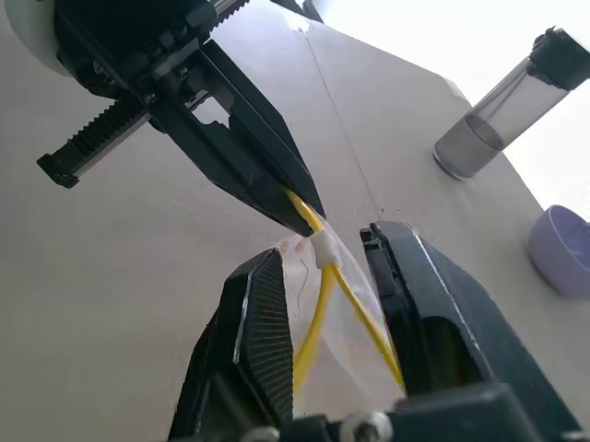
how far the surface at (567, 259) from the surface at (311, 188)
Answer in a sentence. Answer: From the surface at (567, 259) to the surface at (311, 188) it is 46.2 cm.
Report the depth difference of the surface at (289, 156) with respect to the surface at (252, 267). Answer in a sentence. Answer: The camera's distance to the surface at (289, 156) is greater than its distance to the surface at (252, 267) by 4.7 cm.
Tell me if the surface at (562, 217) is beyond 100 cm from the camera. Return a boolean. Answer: false
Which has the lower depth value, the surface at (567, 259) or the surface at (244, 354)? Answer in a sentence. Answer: From the camera's viewpoint, the closer of the surface at (567, 259) and the surface at (244, 354) is the surface at (244, 354).
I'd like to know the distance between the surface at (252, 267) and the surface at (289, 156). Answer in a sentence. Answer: The distance from the surface at (252, 267) to the surface at (289, 156) is 5.8 cm.
